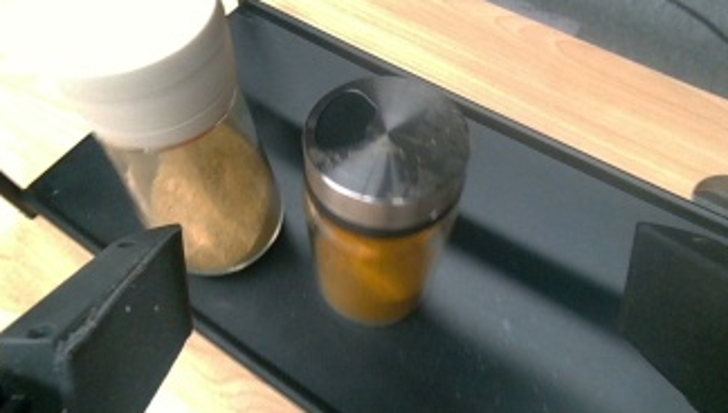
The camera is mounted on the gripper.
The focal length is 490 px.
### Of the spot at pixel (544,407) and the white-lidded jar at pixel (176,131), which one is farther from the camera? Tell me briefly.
The spot at pixel (544,407) is more distant.

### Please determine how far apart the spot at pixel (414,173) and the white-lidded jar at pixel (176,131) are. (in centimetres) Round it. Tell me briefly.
8 cm or so.

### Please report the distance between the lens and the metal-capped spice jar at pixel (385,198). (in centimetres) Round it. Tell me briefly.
I'd estimate 15 cm.

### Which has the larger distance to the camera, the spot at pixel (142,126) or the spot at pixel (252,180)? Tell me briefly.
The more distant is the spot at pixel (252,180).

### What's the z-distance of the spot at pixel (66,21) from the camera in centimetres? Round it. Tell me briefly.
I'd estimate 15 cm.

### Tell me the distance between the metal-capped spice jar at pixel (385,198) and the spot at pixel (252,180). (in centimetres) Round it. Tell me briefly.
Around 9 cm, point to point.

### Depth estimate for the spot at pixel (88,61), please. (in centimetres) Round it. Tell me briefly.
Around 14 cm.

